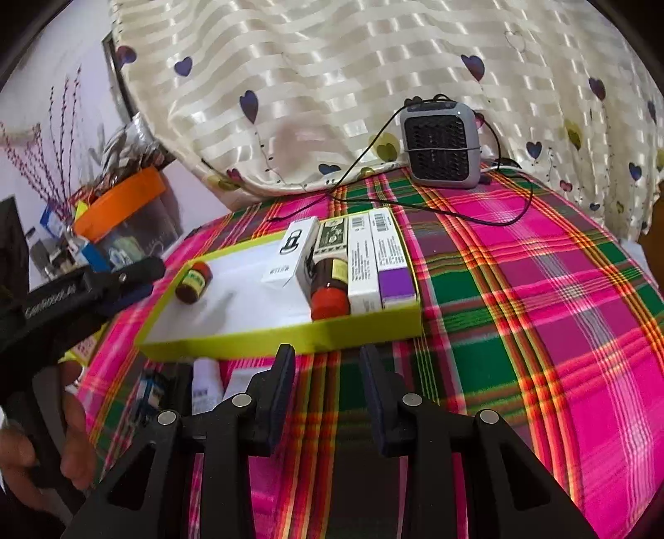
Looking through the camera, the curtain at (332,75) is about 14.2 inches away.
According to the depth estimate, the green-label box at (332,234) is 9.6 inches from the camera.
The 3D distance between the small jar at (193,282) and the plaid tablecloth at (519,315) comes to 13.2 inches.
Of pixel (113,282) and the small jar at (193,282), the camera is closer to pixel (113,282).
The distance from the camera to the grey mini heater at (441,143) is 11.7 inches.
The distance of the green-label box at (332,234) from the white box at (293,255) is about 2.1 inches.
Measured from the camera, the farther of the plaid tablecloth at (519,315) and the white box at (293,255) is the white box.
